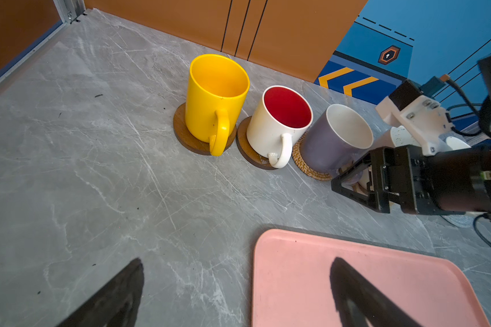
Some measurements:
### how far left-right is the lavender cup @ [336, 140] relative to the hand
(Unit: centimetres) Leave out the unit. Count left as positive.
-15.4

### Next target the yellow cup @ [217, 98]: what gripper-frame move gets the fingertips there, in centimetres? Leave out the unit. Count left and down and forward as positive.
+2.2, -4.5, +17.9

### How far are the tips of the gripper jaws from the dark brown disc coaster @ [186, 136], in centimetres? Leave out the unit.
24.7

### Which way must you shift to be aligned with the tan woven coaster @ [304, 166]: left or right?
right

### Still short of the tan woven coaster @ [304, 166] after the jaws advance 10 centimetres straight ahead? (Y/N)
Y

### The lavender cup @ [336, 140]: still ahead of the fingertips after they advance 10 centimetres in the direction they face? (Y/N)
Y

